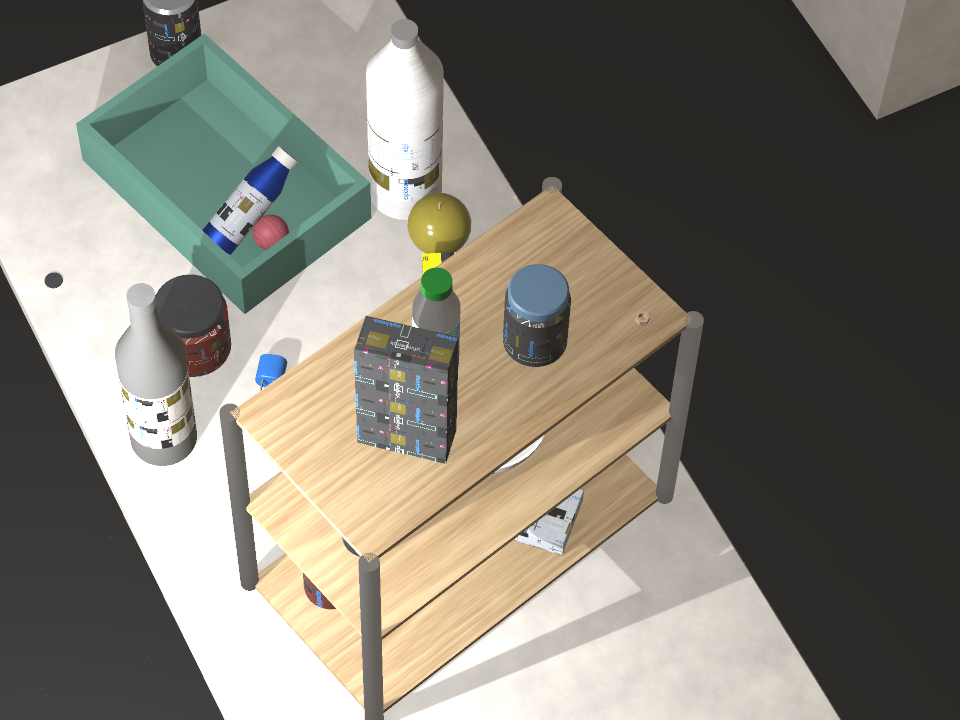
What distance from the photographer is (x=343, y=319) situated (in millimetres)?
3160

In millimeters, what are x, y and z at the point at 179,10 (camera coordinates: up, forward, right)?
(420, 3240, -361)

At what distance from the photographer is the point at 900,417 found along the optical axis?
3.812 metres

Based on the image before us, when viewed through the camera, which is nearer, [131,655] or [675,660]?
[675,660]

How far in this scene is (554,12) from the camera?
4174 millimetres

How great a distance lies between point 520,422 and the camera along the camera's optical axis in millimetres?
2660

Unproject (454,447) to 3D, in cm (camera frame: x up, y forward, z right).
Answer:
(-8.6, 264.4, -2.5)

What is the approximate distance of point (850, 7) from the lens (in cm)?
400.8

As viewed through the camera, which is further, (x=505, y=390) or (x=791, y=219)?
(x=791, y=219)

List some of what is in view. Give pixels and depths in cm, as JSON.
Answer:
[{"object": "ball", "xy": [269, 231], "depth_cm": 317.1}, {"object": "jar", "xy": [197, 320], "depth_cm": 304.0}]

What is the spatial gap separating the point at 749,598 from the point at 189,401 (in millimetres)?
657

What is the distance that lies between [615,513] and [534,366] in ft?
1.285

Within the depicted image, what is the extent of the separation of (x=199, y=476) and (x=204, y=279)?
224 mm

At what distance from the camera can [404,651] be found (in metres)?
2.934

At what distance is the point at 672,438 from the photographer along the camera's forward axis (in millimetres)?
2915

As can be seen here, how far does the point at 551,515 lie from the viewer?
9.825 ft

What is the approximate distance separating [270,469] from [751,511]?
91.5 cm
